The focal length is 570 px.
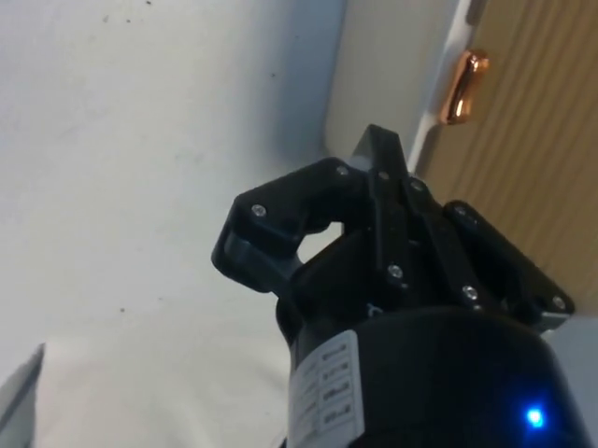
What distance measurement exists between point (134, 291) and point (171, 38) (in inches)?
9.09

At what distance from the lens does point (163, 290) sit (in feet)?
1.720

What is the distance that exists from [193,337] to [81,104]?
285 millimetres

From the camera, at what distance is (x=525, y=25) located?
0.937ft

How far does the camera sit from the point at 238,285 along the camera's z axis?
56.6 centimetres

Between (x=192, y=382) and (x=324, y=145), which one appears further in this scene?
(x=192, y=382)

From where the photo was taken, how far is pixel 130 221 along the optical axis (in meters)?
0.458

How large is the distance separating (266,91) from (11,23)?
17.7 centimetres

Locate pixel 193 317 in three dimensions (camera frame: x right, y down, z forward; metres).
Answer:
(-0.107, 0.084, 0.567)

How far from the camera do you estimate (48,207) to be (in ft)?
1.370

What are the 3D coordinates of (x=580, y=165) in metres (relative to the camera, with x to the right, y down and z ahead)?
(0.137, -0.033, 0.280)

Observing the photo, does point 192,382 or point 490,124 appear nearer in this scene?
point 490,124

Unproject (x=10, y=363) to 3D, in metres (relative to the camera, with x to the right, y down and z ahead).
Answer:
(-0.250, 0.112, 0.495)

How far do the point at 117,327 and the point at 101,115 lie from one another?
0.715ft

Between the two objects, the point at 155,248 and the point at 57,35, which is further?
the point at 155,248

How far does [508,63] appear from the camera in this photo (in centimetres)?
29.9

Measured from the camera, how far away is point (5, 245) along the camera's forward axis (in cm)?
42.2

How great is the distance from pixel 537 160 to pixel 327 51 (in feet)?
0.659

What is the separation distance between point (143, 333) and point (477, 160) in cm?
36.1

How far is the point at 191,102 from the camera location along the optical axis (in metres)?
0.415

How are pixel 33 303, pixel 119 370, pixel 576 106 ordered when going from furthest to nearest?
pixel 119 370
pixel 33 303
pixel 576 106

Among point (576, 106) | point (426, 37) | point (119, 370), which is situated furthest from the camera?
point (119, 370)

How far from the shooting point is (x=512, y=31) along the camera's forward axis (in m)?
0.292
